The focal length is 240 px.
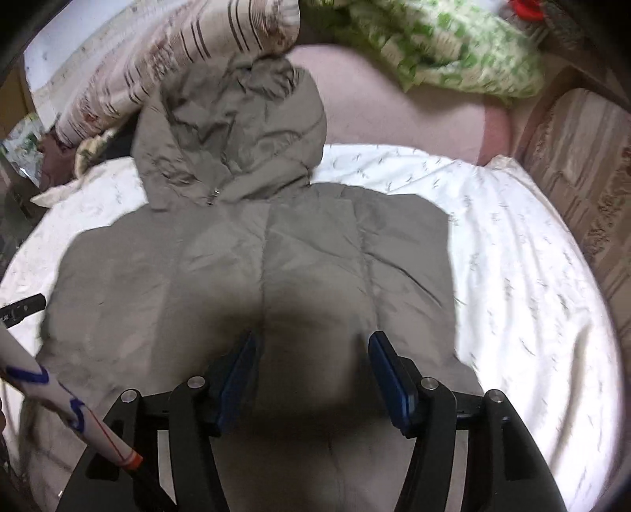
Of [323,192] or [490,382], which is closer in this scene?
[490,382]

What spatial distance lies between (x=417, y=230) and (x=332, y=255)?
76mm

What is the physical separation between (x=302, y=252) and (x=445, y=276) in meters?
0.107

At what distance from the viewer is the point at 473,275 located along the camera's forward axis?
0.217 meters

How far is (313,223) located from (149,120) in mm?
279

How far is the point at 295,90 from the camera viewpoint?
0.240 meters

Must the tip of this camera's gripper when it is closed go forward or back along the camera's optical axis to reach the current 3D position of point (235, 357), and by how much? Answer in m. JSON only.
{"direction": "back", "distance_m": 0.039}

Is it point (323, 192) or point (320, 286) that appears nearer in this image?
point (320, 286)

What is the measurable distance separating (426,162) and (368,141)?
0.365 ft

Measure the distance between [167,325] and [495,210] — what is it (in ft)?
1.340

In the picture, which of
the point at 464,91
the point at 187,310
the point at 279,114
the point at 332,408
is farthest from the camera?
the point at 464,91

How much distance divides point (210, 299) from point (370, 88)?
423 millimetres

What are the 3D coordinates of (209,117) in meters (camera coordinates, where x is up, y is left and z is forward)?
(0.224, 0.149, 0.275)

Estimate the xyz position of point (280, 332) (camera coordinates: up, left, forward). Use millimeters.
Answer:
(-34, 18, 134)

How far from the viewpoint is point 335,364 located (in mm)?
126

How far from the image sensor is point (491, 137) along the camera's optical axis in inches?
13.34

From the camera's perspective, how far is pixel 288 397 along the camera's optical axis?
0.118 meters

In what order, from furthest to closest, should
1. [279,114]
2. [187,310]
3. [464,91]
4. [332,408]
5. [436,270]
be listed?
[464,91]
[279,114]
[436,270]
[187,310]
[332,408]

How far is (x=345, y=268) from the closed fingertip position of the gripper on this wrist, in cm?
5.1

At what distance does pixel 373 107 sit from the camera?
34.7cm

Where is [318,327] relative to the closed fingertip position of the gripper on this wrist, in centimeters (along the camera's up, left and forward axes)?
(0.5, -0.2, 0.6)

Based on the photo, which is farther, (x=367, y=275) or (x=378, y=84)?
(x=378, y=84)

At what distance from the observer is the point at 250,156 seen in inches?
10.09

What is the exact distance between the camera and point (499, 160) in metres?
0.355

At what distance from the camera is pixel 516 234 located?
0.243 m

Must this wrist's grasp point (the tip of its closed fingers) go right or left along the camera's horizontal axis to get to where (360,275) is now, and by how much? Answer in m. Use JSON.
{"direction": "right", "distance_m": 0.029}

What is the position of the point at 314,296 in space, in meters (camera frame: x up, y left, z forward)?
(-0.015, -0.001, 0.144)
